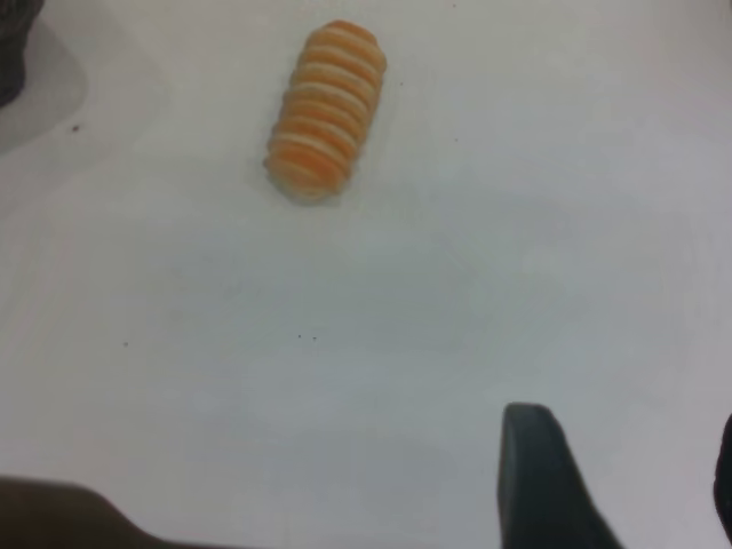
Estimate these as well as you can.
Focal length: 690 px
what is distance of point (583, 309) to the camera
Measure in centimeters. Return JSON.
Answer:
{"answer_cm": 46.4}
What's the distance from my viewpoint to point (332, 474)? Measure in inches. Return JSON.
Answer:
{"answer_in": 15.9}
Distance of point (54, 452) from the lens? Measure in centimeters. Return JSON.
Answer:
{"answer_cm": 39.7}
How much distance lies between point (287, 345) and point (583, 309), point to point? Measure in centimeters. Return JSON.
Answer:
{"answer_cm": 19.7}
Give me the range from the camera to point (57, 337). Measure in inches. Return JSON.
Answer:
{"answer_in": 16.8}
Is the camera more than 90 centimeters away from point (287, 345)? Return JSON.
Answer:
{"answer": false}
